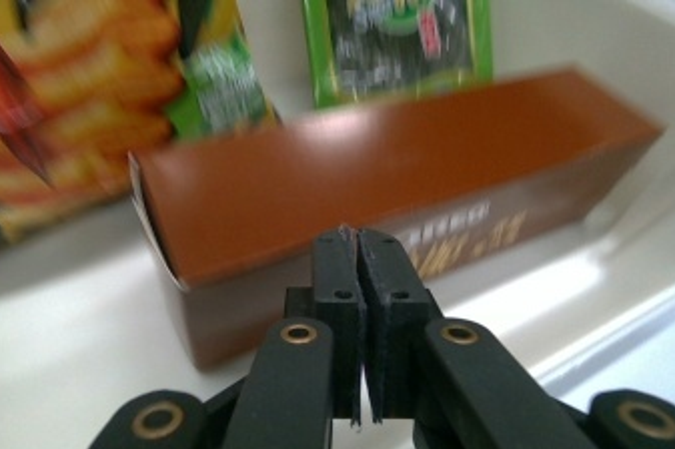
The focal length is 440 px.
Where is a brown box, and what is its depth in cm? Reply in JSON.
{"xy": [469, 169], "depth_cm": 13.4}
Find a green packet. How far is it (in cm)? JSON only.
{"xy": [393, 47], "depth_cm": 20.5}
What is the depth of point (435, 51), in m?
0.214
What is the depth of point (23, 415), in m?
0.127
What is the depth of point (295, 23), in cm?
22.7
